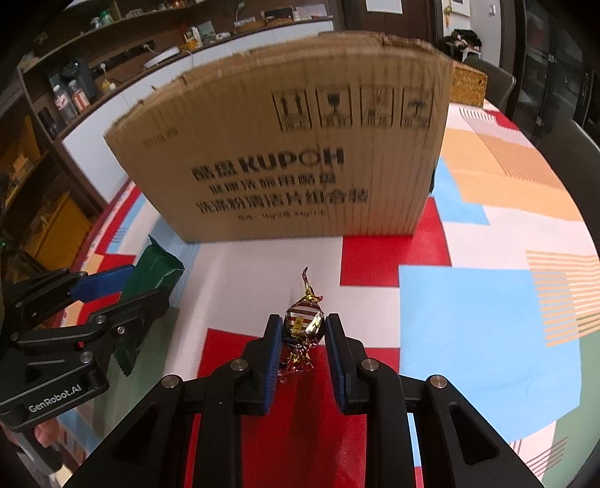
Estimate the camera's range to pixel (150, 178). [mm] Tell me briefly.
About 144 mm.
Locate the green packet with one point.
(154, 270)
Give the pixel coordinates of the patchwork cloth.
(469, 300)
